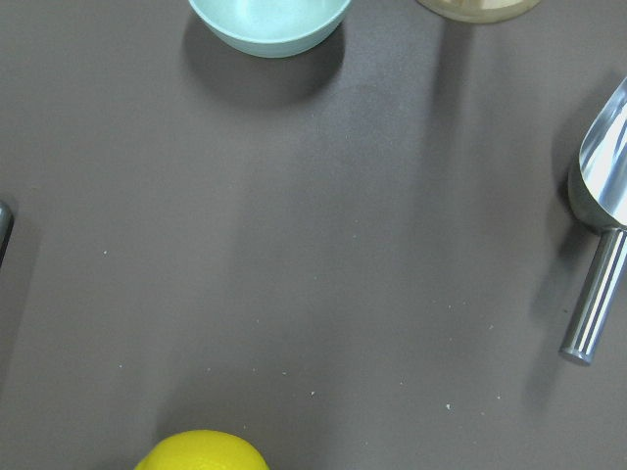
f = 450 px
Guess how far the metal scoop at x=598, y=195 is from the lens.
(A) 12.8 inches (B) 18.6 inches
(A) 12.8 inches
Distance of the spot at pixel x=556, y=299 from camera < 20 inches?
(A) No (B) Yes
(B) Yes
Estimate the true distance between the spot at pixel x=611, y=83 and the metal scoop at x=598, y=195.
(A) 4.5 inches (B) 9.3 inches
(A) 4.5 inches
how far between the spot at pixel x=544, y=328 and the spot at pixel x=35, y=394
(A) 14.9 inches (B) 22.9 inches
(A) 14.9 inches
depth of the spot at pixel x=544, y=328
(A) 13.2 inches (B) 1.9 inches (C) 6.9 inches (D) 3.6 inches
(A) 13.2 inches
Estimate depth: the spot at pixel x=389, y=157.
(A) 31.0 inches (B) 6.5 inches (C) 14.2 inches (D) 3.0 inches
(C) 14.2 inches
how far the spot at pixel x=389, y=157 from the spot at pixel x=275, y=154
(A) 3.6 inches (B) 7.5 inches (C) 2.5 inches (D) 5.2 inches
(A) 3.6 inches
